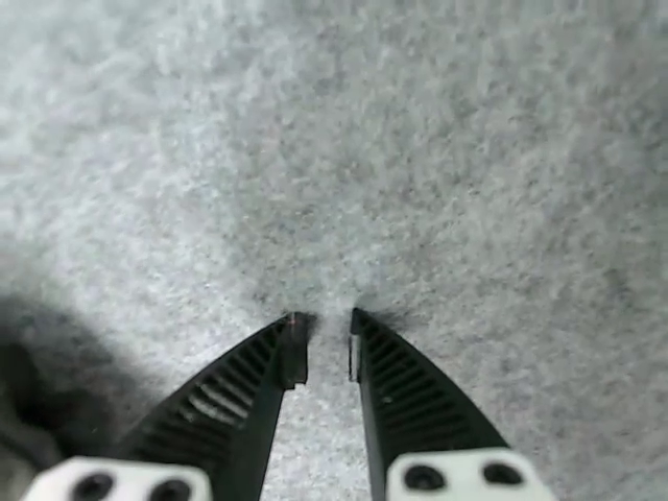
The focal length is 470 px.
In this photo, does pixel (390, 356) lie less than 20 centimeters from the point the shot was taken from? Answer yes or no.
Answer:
Yes.
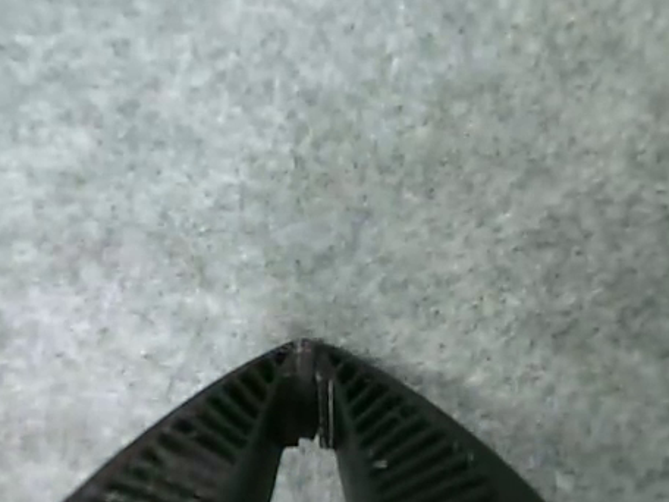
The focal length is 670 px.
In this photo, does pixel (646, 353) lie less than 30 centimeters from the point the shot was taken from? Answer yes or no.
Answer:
Yes.
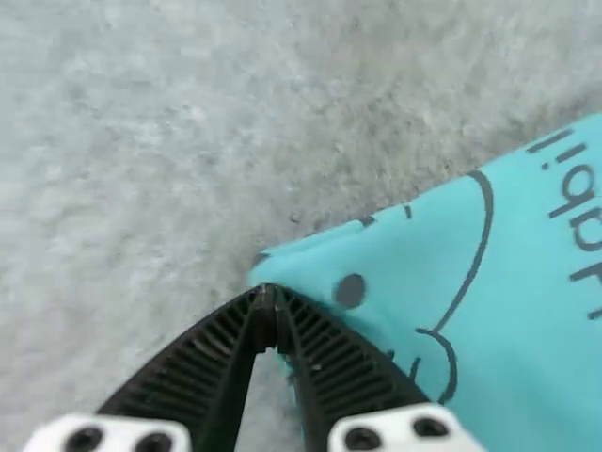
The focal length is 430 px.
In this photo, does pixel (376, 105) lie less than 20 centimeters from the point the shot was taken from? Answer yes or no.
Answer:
Yes.
